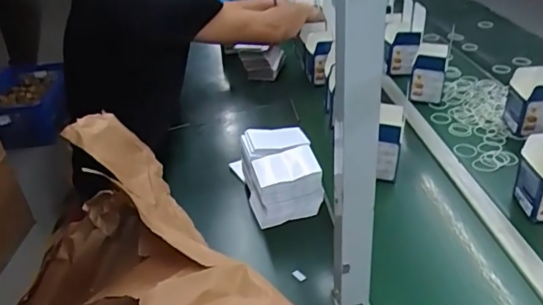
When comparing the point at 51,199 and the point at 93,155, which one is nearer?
the point at 93,155

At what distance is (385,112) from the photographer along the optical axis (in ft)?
2.80

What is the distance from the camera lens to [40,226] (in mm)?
1850

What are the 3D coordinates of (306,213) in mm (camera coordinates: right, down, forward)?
(60, 105, 842)

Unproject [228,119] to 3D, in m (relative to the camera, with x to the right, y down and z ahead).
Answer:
(-0.101, -0.077, 1.134)

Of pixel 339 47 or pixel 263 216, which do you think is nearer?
pixel 339 47

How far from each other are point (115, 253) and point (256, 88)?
2.013 feet

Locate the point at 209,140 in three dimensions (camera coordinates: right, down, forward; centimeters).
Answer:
(-13.4, -2.6, 106.0)

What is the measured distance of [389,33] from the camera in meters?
1.24

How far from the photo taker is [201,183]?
0.97 meters

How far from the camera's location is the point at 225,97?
1280mm

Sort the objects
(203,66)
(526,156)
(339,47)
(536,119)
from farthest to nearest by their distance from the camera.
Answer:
1. (203,66)
2. (536,119)
3. (526,156)
4. (339,47)

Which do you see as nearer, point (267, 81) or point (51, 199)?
point (267, 81)

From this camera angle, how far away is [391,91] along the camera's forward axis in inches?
50.33

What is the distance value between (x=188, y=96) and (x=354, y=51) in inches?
32.96

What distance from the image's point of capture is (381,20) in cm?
48.1

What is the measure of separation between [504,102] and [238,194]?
640 millimetres

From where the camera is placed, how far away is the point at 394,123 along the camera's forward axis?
841mm

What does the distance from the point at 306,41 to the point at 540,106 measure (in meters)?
0.56

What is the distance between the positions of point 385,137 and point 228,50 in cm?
67.8

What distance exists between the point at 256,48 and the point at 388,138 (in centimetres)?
47.4

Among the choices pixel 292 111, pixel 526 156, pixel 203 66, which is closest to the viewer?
pixel 526 156

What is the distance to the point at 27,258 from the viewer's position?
1833mm
